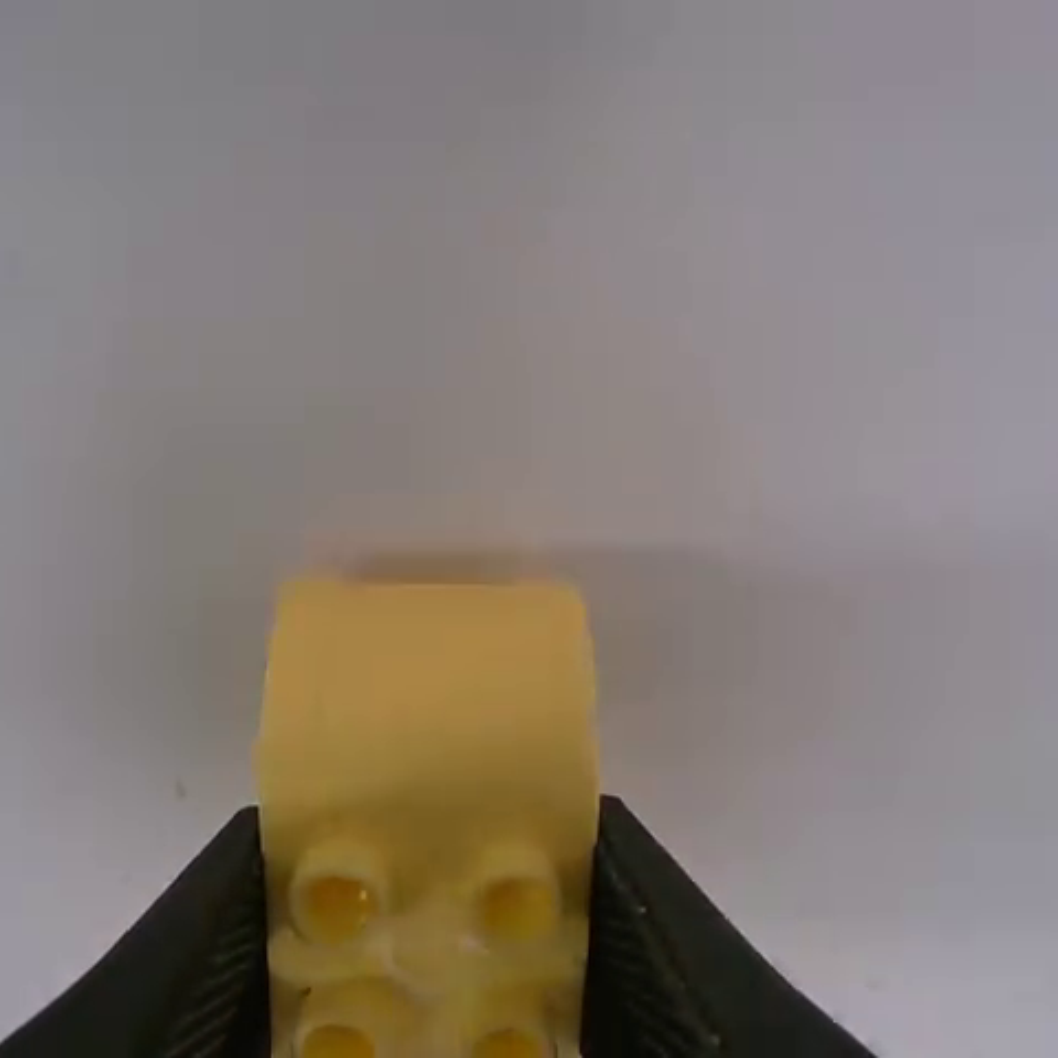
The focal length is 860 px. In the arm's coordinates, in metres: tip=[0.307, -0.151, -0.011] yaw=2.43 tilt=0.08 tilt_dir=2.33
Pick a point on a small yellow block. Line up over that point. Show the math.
Small yellow block: pixel (428, 697)
Spot straight below the gripper: (433, 849)
Error right in the picture ≈ 0.000 m
Error up in the picture ≈ 0.021 m
Picture right, in the arm's axes = (cos(yaw), sin(yaw)) = (cos(2.43), sin(2.43)) = (-0.757, 0.653)
Picture up, in the arm's axes = (-sin(yaw), cos(yaw)) = (-0.653, -0.757)
Move = error right * picture right + error up * picture up = 0.000 * (-0.757, 0.653) + 0.021 * (-0.653, -0.757) = (-0.014, -0.016) m
New position = tip + move = (0.307, -0.151) + (-0.014, -0.016) = (0.293, -0.167) m
Length of the move = sqrt((-0.014)^2 + (-0.016)^2) = 0.021 m
Lined up already (within 0.02 m)? 0.021 >= 0.02, so no
